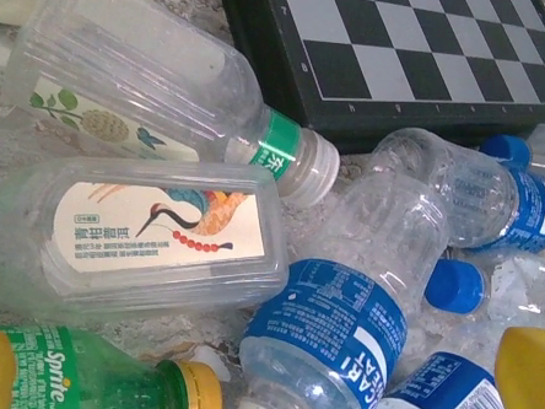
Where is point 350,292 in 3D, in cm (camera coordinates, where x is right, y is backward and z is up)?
(3.2, -20.7, -3.7)

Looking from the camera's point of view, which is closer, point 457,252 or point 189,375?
point 189,375

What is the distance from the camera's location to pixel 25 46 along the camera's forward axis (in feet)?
0.57

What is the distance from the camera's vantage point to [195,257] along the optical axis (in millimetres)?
175

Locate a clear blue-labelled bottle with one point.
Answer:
(338,335)

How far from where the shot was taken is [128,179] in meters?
0.17

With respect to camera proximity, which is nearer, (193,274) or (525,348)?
(525,348)

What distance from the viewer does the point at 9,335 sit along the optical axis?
0.15 m

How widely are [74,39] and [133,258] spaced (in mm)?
89

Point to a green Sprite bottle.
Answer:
(80,403)

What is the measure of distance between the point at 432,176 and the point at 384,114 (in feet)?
0.17

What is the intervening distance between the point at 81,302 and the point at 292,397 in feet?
0.30

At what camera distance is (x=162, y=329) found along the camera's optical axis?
0.22 m

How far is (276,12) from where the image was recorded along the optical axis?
27.6 centimetres

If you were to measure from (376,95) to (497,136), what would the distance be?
0.12 m

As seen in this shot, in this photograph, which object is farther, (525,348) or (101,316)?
(101,316)

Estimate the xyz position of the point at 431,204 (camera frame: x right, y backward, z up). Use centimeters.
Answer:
(8.2, -25.3, 0.0)

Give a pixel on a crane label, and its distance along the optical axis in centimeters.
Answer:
(92, 243), 15.8 centimeters

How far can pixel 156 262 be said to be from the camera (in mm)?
168

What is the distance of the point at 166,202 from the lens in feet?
0.58
